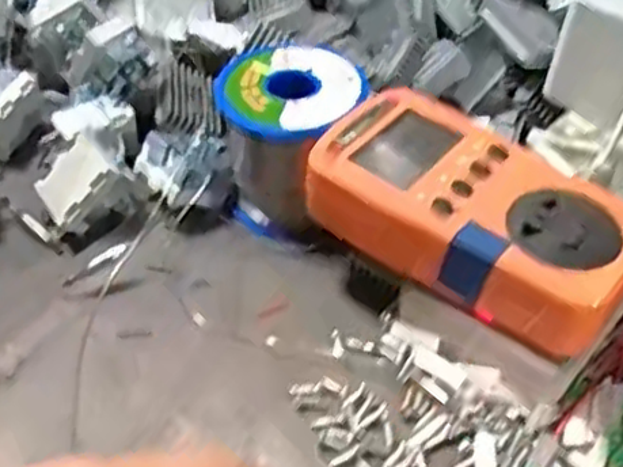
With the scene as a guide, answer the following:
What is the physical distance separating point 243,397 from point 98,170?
0.121m

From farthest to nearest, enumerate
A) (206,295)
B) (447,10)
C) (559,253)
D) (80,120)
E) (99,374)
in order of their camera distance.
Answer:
(447,10), (80,120), (206,295), (99,374), (559,253)

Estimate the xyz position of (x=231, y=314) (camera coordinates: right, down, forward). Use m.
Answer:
(-0.034, 0.034, 0.372)

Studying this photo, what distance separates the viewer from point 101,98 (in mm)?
429

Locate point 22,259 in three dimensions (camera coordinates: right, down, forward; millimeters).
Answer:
(-130, 12, 393)

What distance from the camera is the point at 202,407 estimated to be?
1.109 feet

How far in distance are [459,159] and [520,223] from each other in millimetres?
38

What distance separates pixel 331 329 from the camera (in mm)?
367

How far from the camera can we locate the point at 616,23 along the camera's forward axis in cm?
39.4

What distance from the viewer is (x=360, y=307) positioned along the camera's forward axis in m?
0.377

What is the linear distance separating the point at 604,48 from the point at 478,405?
17.9 centimetres

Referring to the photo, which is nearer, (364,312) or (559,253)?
(559,253)

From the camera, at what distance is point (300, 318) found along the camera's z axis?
1.223ft

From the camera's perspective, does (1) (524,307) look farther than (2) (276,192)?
No

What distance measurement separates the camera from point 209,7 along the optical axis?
50.2 centimetres

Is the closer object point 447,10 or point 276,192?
point 276,192

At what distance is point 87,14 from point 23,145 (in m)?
0.075

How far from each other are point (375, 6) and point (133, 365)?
24.7 centimetres

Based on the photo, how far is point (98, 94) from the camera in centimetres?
43.5

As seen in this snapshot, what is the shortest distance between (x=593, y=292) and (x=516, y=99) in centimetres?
17.1

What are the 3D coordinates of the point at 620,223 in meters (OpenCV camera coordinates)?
(0.114, -0.004, 0.322)

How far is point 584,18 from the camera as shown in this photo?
0.402 metres

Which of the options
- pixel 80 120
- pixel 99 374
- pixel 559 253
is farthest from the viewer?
pixel 80 120
